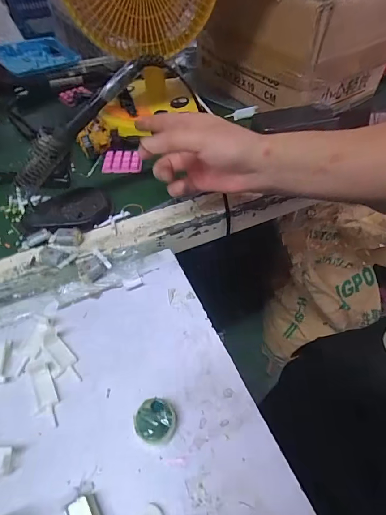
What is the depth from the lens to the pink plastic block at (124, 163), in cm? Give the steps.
Edge pixels: (102, 162), (142, 162)
Real size parallel to the image plane ≈ 6.1 cm
Apparent size = 142 − 102 = 40 px
Focal length ≈ 330 px
Depth = focal length × real size / apparent size = 330 × 6.1 / 40 = 50.3 cm
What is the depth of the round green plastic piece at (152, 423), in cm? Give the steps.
Edge pixels: (155, 397), (155, 444)
Real size parallel to the image plane ≈ 3.9 cm
Apparent size = 444 − 397 = 47 px
Depth = focal length × real size / apparent size = 330 × 3.9 / 47 = 27.4 cm
